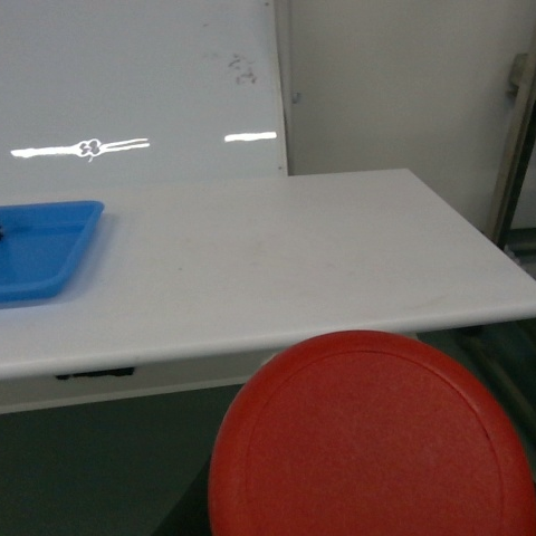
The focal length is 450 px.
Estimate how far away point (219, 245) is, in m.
0.668
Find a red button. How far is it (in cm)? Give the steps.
Location: (372, 437)
Opposite edges: (218, 433), (516, 433)
Size in the image = 516 − 218 = 298 px
Actual size ≈ 4.7 cm
Distance = focal length × actual size ÷ size in the image = 450 × 4.7 ÷ 298 = 7.1 cm
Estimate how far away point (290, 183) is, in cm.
86.9
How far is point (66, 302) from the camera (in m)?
0.549
